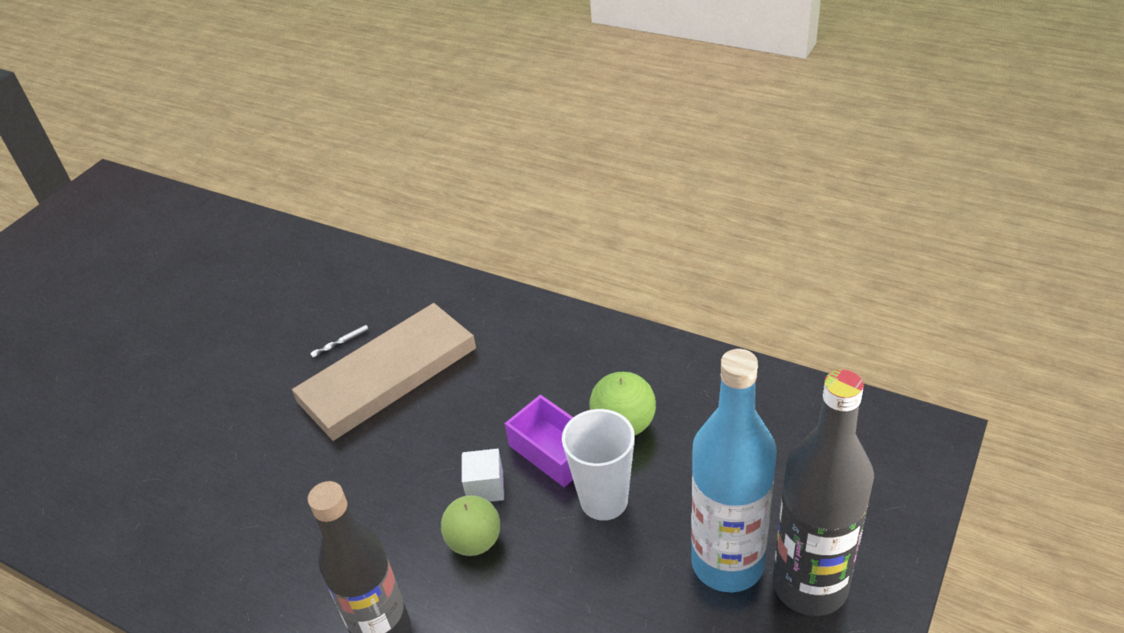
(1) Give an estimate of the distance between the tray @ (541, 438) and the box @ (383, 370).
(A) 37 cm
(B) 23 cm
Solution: B
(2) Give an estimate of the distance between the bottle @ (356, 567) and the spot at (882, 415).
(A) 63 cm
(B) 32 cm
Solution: A
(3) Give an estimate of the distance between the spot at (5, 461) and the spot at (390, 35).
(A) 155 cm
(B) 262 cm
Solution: B
